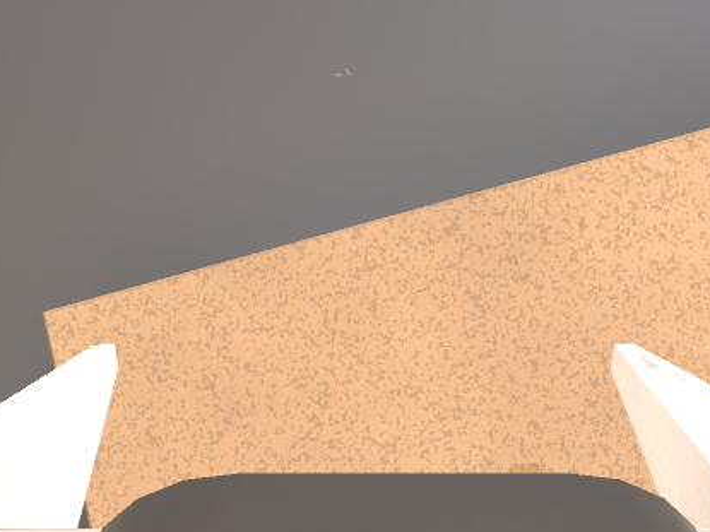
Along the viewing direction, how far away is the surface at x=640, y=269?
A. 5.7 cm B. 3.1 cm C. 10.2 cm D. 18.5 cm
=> D
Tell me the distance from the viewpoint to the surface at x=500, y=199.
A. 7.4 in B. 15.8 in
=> A
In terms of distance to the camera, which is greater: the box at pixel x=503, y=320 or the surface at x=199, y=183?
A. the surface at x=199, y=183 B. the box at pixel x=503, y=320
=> A
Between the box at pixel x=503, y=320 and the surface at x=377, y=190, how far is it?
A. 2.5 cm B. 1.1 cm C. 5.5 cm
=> C
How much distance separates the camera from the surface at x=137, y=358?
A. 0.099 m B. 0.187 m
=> B
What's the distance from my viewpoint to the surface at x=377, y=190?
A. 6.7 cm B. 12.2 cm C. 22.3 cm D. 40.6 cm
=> C
